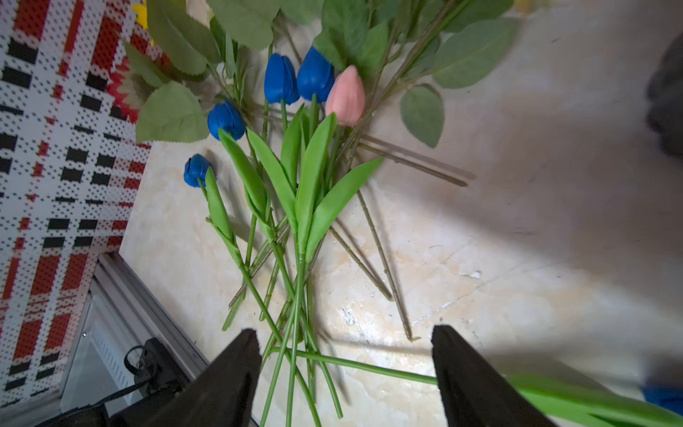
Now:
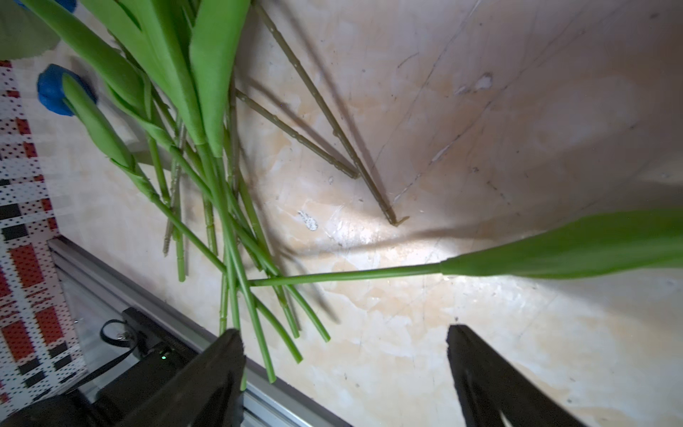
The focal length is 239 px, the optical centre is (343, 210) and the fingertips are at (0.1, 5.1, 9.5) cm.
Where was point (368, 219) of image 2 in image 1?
[392, 330]
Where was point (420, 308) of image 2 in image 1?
[416, 409]
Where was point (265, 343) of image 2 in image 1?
[291, 409]
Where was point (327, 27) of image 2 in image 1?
[392, 211]
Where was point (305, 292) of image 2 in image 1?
[330, 371]
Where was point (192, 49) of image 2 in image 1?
[319, 206]
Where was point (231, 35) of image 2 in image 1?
[342, 204]
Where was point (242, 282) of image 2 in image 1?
[288, 349]
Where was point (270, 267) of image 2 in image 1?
[312, 343]
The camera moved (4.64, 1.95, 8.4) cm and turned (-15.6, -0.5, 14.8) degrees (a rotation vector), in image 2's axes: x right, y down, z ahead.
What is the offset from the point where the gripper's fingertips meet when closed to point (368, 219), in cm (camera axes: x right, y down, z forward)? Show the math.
In image 1: (392, 330)
Lens distortion: small
With the camera's turn undone = (392, 330) rotated by (15.6, 0.5, -14.8) degrees = (409, 243)
Shift in x = 409 - 368 = 41 px
Pixels from centre = 409 - 343 = 66 px
Depth = (focal length * move right - pixels from centre * move ahead) / shift = (239 * 4.64 - 66 * 8.4) / 41 = (1108.96 - 554.4) / 41 = 554.56 / 41 = 13.5 cm
Right of the camera = (x - centre x) * depth / focal length = (368 - 343) * 13.5 / 239 = 1.4 cm
Down from the camera = (y - centre y) * depth / focal length = (219 - 210) * 13.5 / 239 = 0.5 cm
From the fingertips = (right, down, depth) - fingertips = (1.4, 0.5, 13.5) - (0.1, 5.1, 9.5) = (1.3, -4.6, 4.0) cm
Between the fingers? no
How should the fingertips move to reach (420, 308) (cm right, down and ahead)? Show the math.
In image 1: (416, 409)
Lens distortion: small, but non-square pixels can throw off triangulation
Estimated depth: about 14.4 cm
Right of the camera: about 4.6 cm
Down from the camera: about 5.5 cm
From the fingertips = (right, down, depth) - fingertips = (4.6, 5.5, 14.4) - (0.1, 5.1, 9.5) = (4.5, 0.4, 4.9) cm
Between the fingers? no
